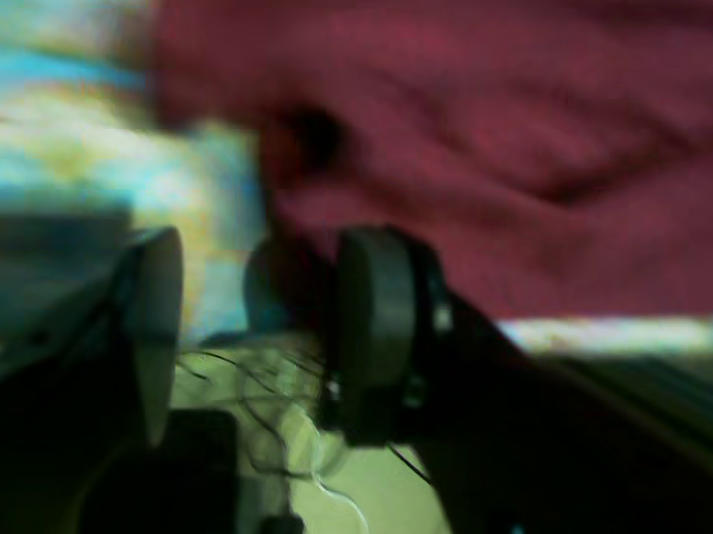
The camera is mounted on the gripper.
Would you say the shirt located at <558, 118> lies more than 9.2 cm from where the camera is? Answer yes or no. Yes.
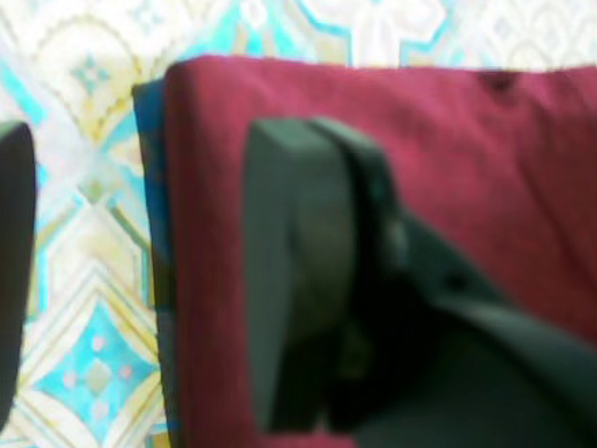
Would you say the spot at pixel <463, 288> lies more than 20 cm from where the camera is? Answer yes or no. No.
